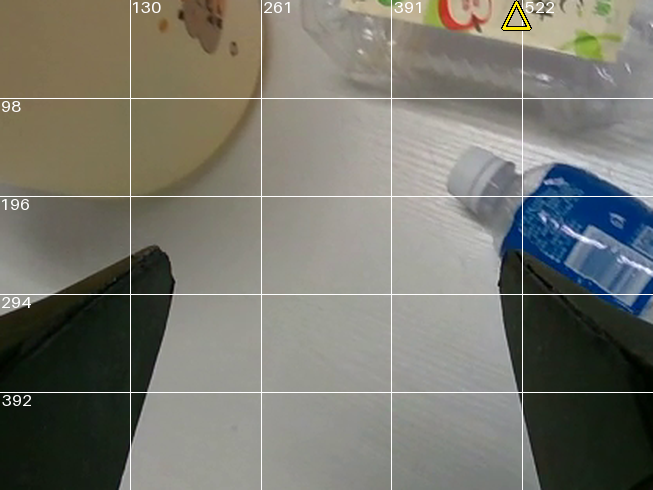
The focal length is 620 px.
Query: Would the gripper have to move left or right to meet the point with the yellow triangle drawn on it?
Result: right
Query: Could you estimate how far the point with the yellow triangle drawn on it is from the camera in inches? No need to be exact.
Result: 11 inches
